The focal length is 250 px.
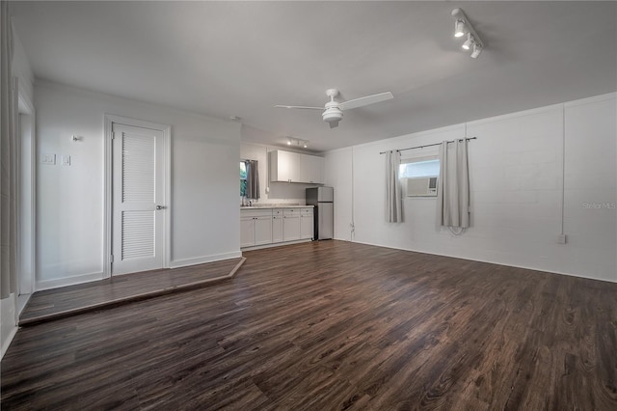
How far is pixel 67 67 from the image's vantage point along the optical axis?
2.63 m

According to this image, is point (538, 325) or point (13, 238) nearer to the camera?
point (13, 238)

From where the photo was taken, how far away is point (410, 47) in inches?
90.4

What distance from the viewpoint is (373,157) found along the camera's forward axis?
19.8 ft

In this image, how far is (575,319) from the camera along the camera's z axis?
2260 millimetres

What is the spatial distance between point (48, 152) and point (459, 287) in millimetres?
5211

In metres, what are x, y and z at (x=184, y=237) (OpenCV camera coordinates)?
(-1.97, 0.51, 3.98)

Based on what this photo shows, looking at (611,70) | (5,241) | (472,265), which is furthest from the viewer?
(472,265)

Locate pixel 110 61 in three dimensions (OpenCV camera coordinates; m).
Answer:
(-2.00, -1.45, 2.52)

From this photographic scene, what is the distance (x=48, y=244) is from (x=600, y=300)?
6243 millimetres

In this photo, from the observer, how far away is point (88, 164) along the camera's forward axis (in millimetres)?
3205

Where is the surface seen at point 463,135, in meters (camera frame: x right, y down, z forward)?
(2.85, -1.29, 4.61)

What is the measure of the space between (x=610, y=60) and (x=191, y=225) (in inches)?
216

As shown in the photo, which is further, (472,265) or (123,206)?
(472,265)

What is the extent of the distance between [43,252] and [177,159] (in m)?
1.92

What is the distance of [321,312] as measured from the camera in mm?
2424

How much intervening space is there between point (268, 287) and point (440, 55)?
3.11 metres

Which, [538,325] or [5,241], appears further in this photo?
[538,325]

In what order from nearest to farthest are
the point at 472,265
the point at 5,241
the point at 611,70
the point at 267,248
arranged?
the point at 5,241 → the point at 611,70 → the point at 472,265 → the point at 267,248

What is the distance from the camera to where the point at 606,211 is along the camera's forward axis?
3.37 meters

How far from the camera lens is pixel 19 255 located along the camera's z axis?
2.63 metres

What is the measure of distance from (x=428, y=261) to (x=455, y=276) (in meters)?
0.84

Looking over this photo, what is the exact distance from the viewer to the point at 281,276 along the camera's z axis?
11.7 feet
